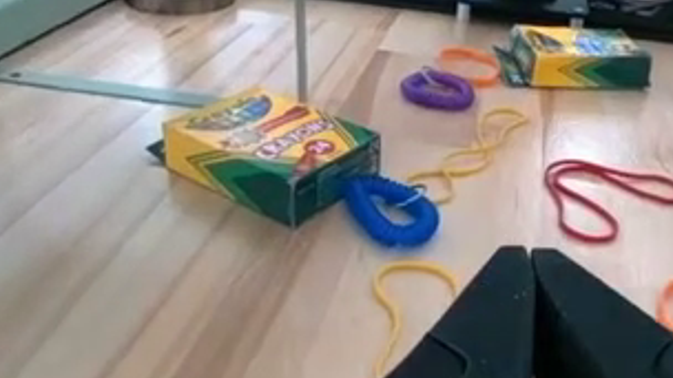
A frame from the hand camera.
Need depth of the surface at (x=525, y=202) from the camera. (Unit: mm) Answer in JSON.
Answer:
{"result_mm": 396}
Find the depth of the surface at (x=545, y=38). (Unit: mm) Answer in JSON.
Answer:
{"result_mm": 552}
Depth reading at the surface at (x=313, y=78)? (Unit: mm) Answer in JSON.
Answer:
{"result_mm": 539}
